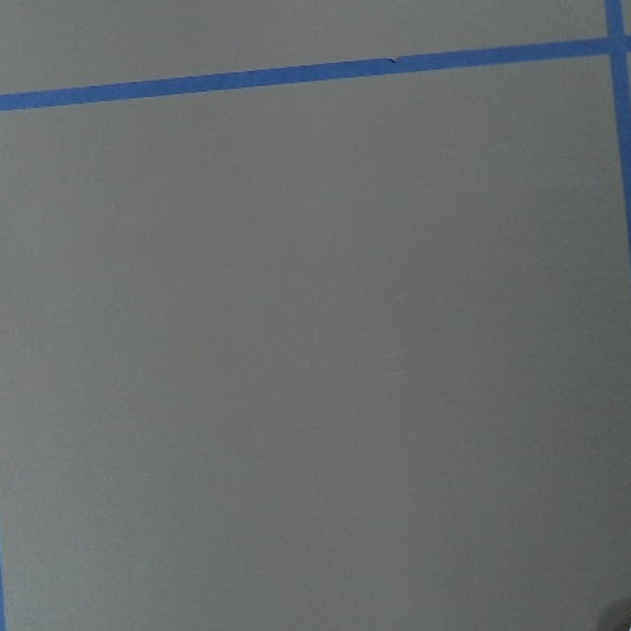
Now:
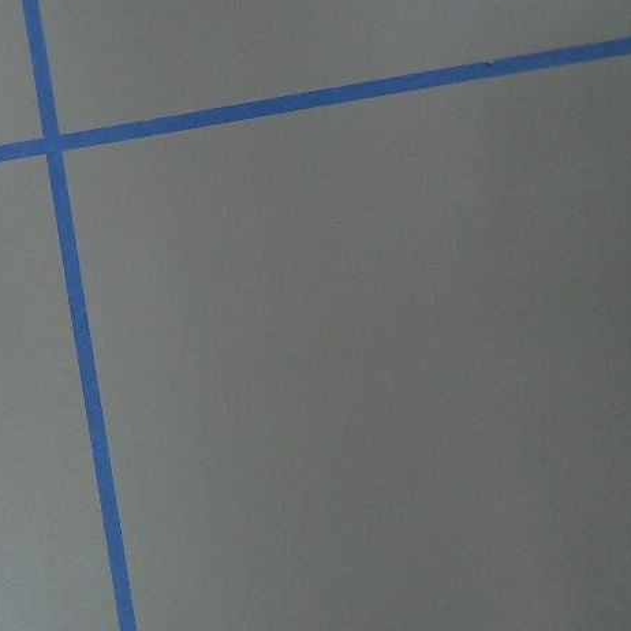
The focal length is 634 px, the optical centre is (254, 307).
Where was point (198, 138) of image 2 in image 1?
[101, 112]
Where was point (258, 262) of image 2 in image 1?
[150, 239]
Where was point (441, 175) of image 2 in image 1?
[336, 167]
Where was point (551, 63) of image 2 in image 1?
[452, 64]
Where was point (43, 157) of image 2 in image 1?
out of view
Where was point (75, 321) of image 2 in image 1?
out of view
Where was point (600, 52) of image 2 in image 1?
[501, 57]
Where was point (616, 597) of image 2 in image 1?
[477, 597]
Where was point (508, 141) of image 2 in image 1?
[404, 138]
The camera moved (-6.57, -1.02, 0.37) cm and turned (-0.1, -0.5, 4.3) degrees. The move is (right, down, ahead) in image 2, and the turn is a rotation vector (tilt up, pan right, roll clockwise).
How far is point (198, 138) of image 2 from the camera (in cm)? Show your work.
Match in image 1: (101, 112)
Lens distortion: small
With the camera's turn undone = (101, 112) rotated by (0.1, 0.5, -4.3) degrees = (93, 123)
Shift in x = 93 − 198 = -105 px
Pixels from centre = 93 − 254 = -161 px
Depth = (focal length × move right − pixels from centre × move ahead) / shift = (634 × (-6.57) − (-161) × 0.37) / (-105) = (-4165.38 − (-59.57)) / (-105) = -4105.81 / (-105) = 39.1 cm
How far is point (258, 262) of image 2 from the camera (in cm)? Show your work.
Match in image 1: (150, 239)
Lens distortion: small
With the camera's turn undone = (150, 239) rotated by (0.1, 0.5, -4.3) degrees = (151, 246)
Shift in x = 151 − 258 = -107 px
Pixels from centre = 151 − 254 = -103 px
Depth = (focal length × move right − pixels from centre × move ahead) / shift = (634 × (-6.57) − (-103) × 0.37) / (-107) = (-4165.38 − (-38.11)) / (-107) = -4127.27 / (-107) = 38.6 cm
